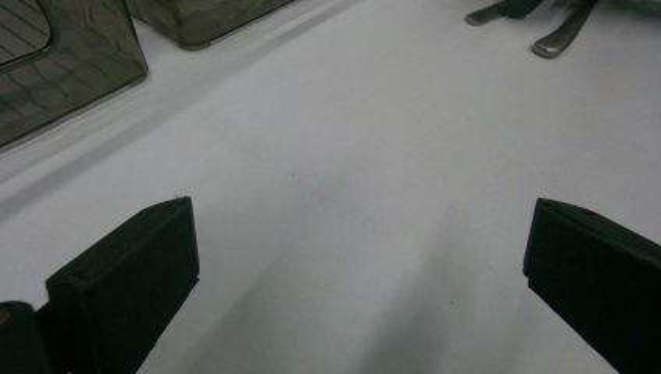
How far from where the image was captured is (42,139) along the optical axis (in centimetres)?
14.7

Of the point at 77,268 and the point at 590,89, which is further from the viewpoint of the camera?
the point at 590,89

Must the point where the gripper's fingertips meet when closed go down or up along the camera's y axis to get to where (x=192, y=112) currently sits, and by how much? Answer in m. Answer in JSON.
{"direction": "up", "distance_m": 0.044}

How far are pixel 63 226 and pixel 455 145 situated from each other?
175 millimetres

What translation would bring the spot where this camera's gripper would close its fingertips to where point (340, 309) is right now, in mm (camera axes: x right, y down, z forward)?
(-6, 35, 5)

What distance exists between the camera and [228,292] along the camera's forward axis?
118mm

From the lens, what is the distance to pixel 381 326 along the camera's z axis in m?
0.12

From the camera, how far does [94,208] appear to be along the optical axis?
131 millimetres

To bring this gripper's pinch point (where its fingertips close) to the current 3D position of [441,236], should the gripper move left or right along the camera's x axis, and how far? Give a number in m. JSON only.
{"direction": "right", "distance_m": 0.037}

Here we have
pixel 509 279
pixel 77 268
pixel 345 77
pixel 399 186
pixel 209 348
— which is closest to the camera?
pixel 77 268

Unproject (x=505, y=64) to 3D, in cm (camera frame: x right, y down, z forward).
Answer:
(11.7, -8.2, 22.5)

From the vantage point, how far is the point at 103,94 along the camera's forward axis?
0.531 feet

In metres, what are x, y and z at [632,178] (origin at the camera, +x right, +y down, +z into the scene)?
(0.157, -0.005, 0.175)

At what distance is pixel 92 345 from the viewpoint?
5.3 cm

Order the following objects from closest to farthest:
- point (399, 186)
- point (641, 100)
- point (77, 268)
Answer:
point (77, 268), point (399, 186), point (641, 100)

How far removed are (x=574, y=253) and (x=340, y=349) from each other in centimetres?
7.5

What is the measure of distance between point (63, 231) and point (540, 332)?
0.18 m

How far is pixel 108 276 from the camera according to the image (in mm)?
56

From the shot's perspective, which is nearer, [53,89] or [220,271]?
[220,271]

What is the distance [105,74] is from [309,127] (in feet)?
0.32

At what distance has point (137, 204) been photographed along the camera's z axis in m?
0.13

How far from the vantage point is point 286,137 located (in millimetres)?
163

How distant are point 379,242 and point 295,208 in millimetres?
37

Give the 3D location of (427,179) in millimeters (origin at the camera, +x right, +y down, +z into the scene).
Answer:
(45, -3, 158)

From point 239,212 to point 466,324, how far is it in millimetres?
95

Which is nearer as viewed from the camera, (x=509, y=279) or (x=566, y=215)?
(x=566, y=215)

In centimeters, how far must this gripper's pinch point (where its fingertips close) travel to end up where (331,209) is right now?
3.1
